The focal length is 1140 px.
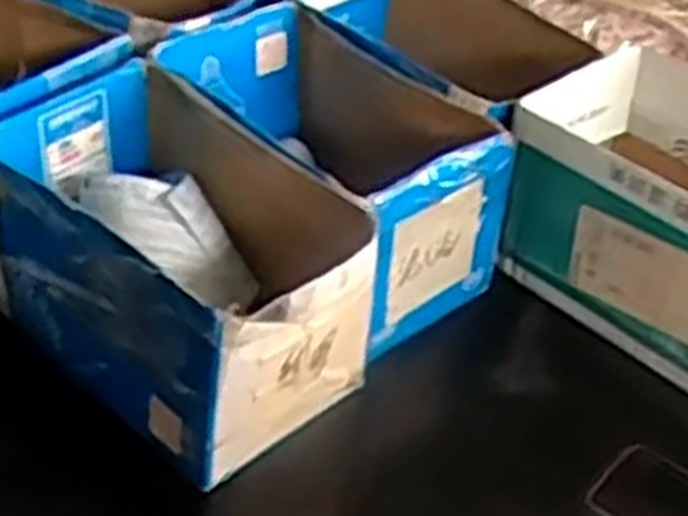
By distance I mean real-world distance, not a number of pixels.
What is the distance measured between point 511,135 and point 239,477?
34.1 centimetres

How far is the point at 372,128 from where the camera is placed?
3.329 ft

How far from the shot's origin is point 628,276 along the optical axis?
2.934ft

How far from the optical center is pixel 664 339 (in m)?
0.890

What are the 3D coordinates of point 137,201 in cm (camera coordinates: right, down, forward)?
(-15.4, -4.2, 85.2)

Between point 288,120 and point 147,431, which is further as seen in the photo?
point 288,120

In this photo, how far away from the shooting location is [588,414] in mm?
887

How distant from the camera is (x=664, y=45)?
4.213 ft

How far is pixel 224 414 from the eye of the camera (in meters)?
0.745

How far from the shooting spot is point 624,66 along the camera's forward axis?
0.983 meters

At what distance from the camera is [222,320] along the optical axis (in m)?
0.692

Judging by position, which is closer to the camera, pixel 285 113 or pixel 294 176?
pixel 294 176

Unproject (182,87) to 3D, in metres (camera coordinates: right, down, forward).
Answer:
(-0.129, -0.135, 0.907)

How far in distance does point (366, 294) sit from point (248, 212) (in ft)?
0.428

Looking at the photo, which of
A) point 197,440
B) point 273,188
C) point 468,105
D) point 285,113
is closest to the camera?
point 197,440

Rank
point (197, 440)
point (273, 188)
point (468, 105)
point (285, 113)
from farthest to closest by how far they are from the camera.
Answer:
point (285, 113), point (468, 105), point (273, 188), point (197, 440)

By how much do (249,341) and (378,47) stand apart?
0.364 metres

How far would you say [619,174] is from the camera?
860mm

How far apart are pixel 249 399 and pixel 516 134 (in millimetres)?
317

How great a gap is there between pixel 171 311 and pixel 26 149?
216 mm

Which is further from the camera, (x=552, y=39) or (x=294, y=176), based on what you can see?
(x=552, y=39)

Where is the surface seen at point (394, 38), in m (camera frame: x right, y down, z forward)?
(0.054, -0.233, 1.200)

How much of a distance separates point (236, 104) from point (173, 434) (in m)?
0.344
